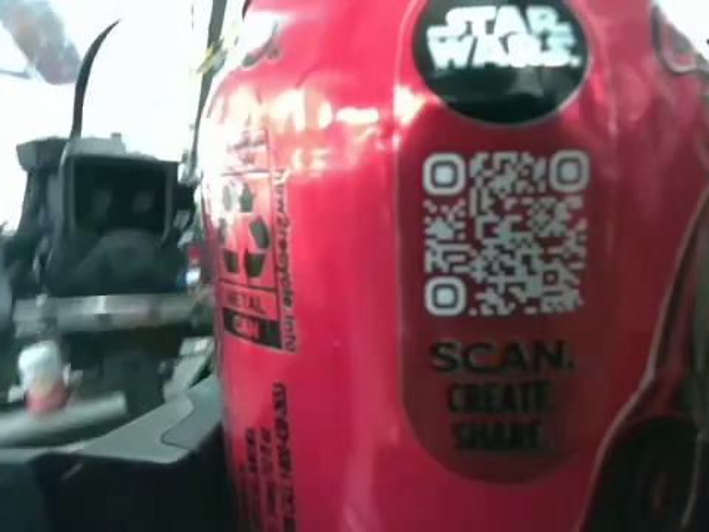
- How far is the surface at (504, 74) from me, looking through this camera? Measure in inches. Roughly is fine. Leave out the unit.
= 2
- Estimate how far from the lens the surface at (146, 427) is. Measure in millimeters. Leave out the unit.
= 66
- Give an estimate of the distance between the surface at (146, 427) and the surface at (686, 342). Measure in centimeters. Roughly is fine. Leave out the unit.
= 7
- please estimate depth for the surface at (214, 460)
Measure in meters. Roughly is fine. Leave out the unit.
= 0.07
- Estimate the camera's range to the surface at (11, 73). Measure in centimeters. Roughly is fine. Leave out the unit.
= 292
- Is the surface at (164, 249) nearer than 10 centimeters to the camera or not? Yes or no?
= No.
